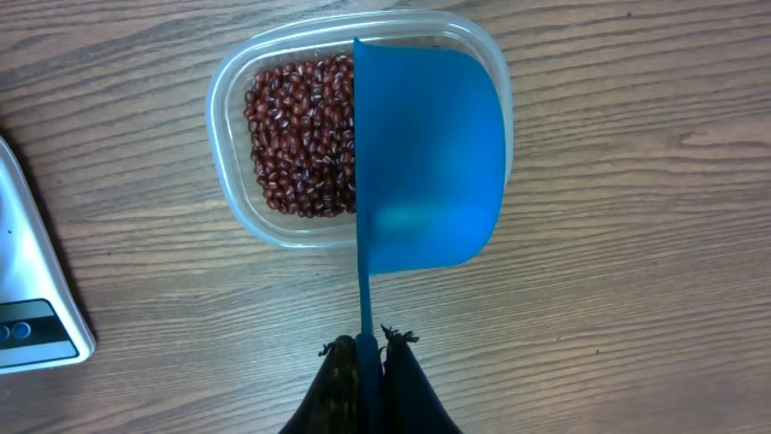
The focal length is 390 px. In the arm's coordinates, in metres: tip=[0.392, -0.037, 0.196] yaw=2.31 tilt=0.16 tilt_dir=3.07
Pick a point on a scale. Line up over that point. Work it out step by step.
Scale: pixel (46, 339)
Where the gripper would land: (353, 194)
Error right in the image ≈ -0.226 m
Error up in the image ≈ -0.114 m
Image right, in the arm's axes = (cos(yaw), sin(yaw)) = (cos(2.31), sin(2.31)) = (-0.674, 0.739)
Image up, in the arm's axes = (-sin(yaw), cos(yaw)) = (-0.739, -0.674)
Move = error right · image right + error up · image up = -0.226 · (-0.674, 0.739) + (-0.114) · (-0.739, -0.674) = (0.237, -0.090) m
Target = tip + move = (0.392, -0.037) + (0.237, -0.090) = (0.629, -0.127) m
Distance to move = √(0.237² + (-0.090)²) = 0.254 m
Lined up already (within 0.02 m)? 0.254 ≥ 0.02, so no
